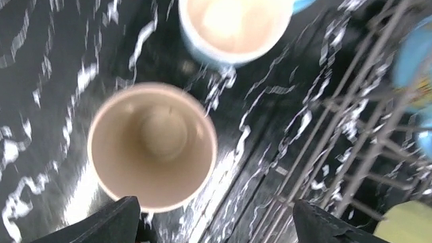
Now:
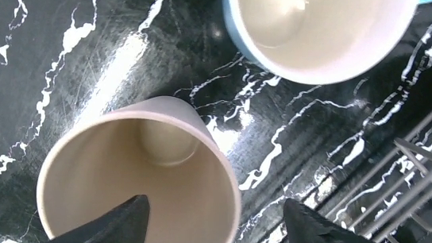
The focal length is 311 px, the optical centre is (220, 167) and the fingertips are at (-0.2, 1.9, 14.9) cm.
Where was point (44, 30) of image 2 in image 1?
[63, 77]
